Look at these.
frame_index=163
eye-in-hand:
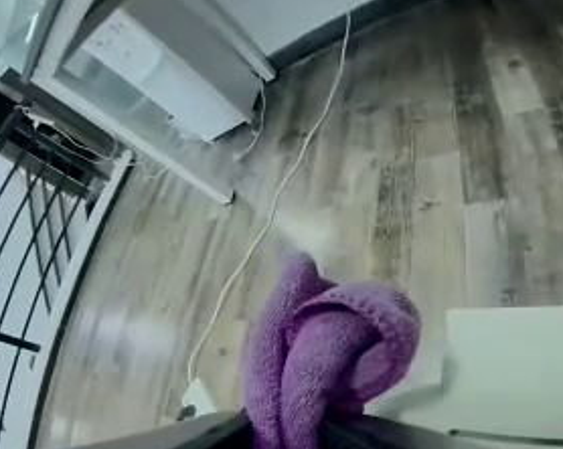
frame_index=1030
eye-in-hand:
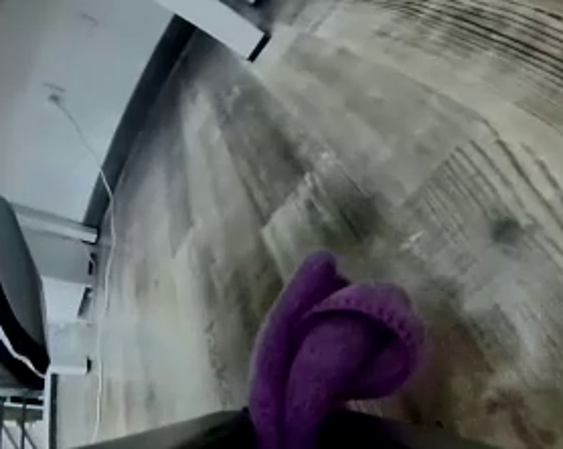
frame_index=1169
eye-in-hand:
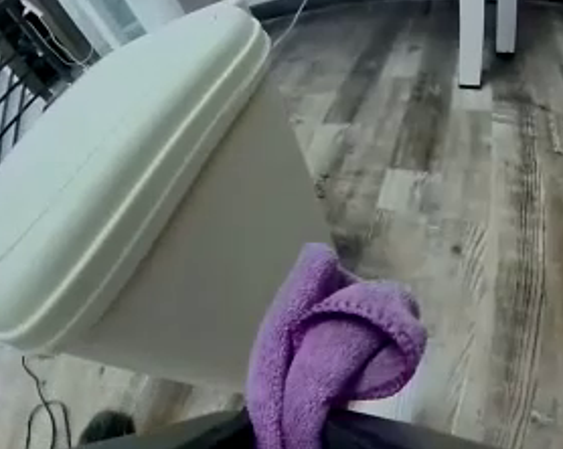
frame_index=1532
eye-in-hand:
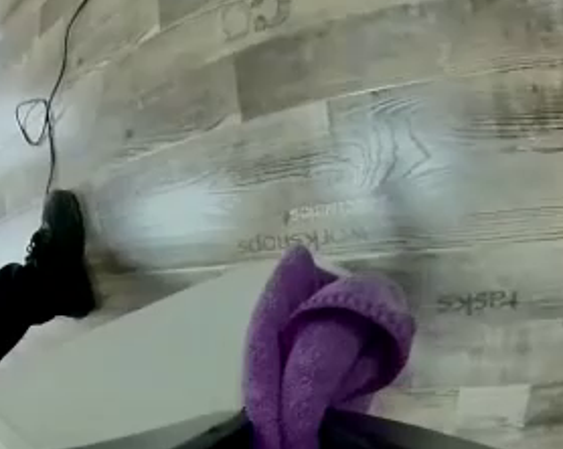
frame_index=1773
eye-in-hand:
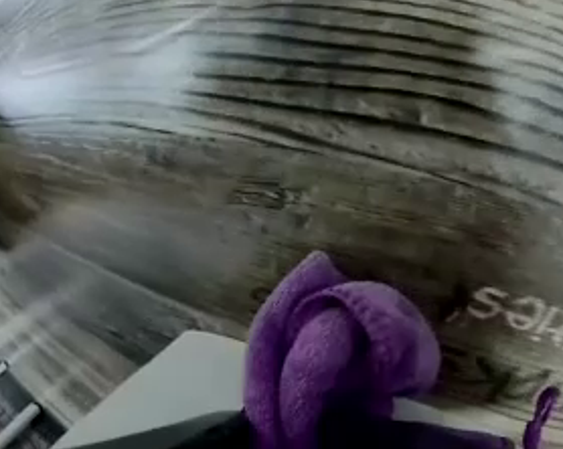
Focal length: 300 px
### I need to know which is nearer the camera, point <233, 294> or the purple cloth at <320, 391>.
The purple cloth at <320, 391>

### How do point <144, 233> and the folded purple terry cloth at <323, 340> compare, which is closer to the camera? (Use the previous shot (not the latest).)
The folded purple terry cloth at <323, 340>

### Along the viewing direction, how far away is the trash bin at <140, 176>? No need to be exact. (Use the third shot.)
13 cm

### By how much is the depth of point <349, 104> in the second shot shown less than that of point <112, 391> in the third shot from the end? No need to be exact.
24 cm

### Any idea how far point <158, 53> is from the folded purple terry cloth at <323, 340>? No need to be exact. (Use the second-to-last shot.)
53 cm

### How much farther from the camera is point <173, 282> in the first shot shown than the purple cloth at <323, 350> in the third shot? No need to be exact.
100 cm

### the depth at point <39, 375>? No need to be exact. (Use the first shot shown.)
164 cm

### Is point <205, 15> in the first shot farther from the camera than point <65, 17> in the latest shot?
Yes

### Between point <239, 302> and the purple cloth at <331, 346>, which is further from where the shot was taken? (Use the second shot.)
Point <239, 302>

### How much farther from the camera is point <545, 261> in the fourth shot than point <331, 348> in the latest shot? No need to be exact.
20 cm

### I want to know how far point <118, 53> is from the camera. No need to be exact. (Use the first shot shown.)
109 cm

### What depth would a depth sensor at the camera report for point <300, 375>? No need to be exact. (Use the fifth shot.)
9 cm

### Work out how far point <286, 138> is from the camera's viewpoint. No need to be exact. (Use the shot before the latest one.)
40 cm

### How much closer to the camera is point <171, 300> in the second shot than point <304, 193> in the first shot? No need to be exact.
41 cm

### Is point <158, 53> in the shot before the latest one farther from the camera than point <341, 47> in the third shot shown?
No

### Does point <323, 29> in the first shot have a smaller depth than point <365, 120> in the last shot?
No

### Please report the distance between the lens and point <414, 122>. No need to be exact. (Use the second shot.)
21 cm

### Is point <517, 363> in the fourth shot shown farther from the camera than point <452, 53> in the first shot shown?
No

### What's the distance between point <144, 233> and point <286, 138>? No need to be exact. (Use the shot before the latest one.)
30 cm

